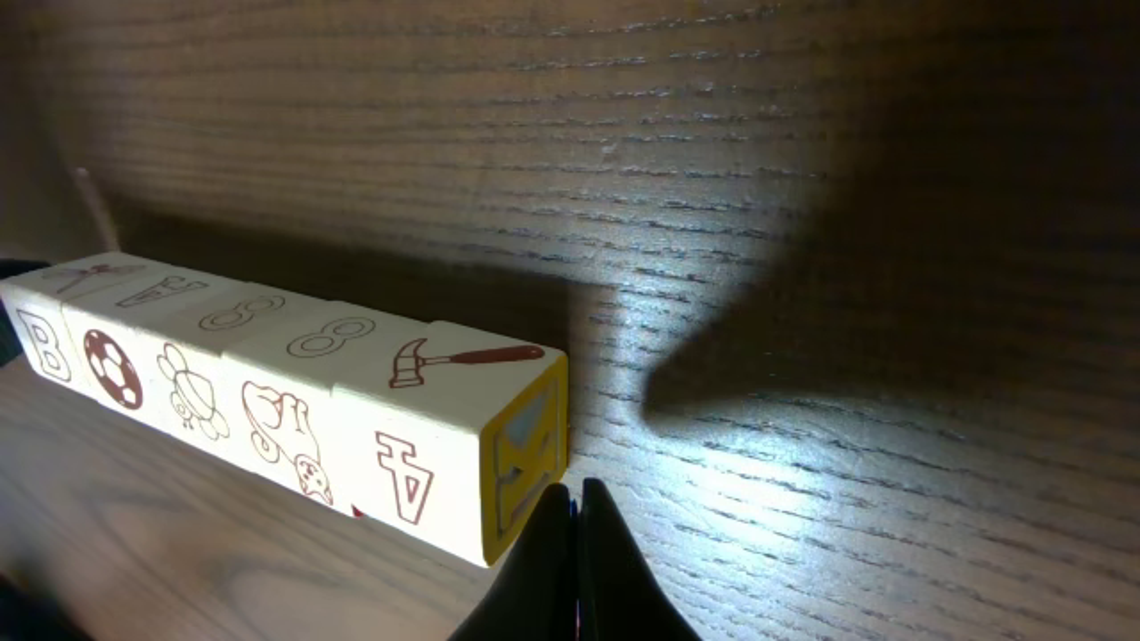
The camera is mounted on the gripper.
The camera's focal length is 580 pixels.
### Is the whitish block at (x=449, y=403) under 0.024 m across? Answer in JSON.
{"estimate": false}

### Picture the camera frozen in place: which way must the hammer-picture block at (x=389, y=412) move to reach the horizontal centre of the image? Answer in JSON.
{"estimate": "right"}

